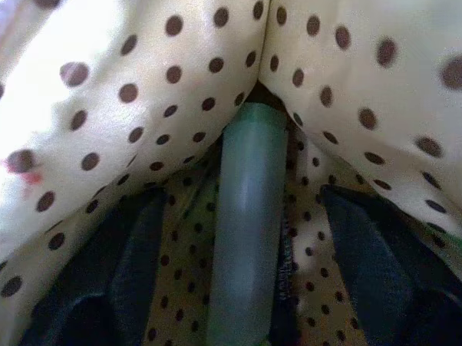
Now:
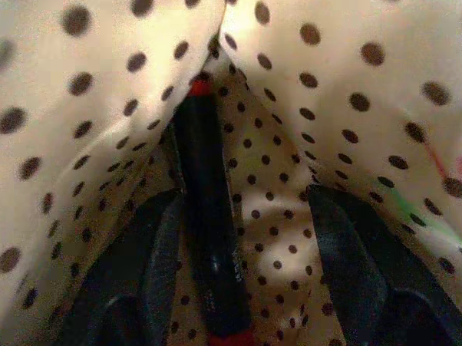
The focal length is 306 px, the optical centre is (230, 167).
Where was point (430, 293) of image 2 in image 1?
on the gripper
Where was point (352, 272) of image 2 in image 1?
on the gripper
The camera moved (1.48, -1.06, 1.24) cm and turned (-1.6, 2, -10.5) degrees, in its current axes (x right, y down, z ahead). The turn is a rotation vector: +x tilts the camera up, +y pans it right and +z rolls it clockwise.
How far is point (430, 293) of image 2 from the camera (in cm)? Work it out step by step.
Same point in image 1: it moves with the camera, so can't triangulate
Estimated depth ≈ 6.0 cm
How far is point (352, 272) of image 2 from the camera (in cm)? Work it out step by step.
Same point in image 1: it moves with the camera, so can't triangulate
Estimated depth ≈ 7.4 cm
